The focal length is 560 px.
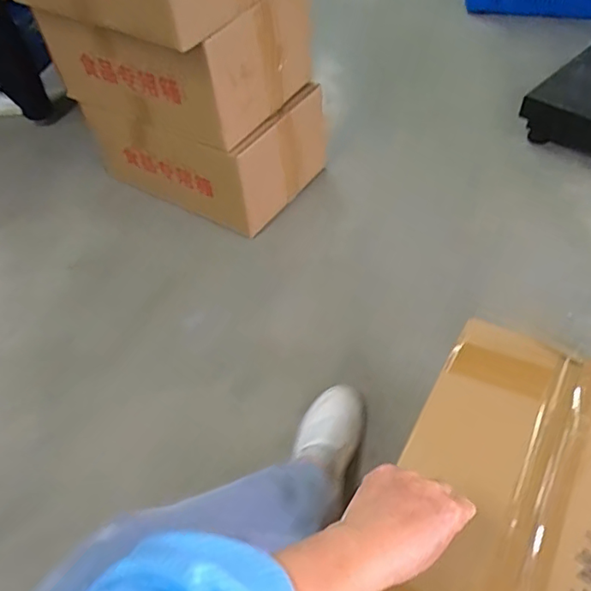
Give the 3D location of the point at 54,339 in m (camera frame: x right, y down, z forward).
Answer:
(-0.441, 0.081, 1.019)

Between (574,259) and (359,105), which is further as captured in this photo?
(359,105)

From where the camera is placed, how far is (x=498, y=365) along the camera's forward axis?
26.42 inches

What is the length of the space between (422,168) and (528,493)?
0.96m

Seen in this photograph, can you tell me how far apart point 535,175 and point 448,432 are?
0.88 metres

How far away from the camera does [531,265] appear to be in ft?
3.31

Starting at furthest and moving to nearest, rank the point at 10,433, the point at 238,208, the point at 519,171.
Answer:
the point at 519,171, the point at 238,208, the point at 10,433

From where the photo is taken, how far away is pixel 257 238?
3.903ft

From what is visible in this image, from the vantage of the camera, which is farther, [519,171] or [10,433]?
[519,171]

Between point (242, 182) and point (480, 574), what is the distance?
786mm

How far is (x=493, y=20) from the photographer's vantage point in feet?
5.75

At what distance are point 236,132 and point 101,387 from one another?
20.41 inches

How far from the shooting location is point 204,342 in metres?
1.05

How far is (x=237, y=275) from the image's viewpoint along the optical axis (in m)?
1.16

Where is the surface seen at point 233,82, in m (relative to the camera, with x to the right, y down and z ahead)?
(-0.107, -0.367, 0.962)

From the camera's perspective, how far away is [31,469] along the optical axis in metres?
0.92

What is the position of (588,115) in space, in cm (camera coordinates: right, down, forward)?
(63.2, -38.8, 120.0)

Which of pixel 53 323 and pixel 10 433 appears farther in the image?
pixel 53 323

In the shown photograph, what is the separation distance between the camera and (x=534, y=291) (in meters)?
0.99

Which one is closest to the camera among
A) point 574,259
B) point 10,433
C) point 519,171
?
point 10,433

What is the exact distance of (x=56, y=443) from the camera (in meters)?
0.94

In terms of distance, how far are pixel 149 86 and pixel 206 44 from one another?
0.605ft

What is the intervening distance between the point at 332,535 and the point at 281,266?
2.604 feet
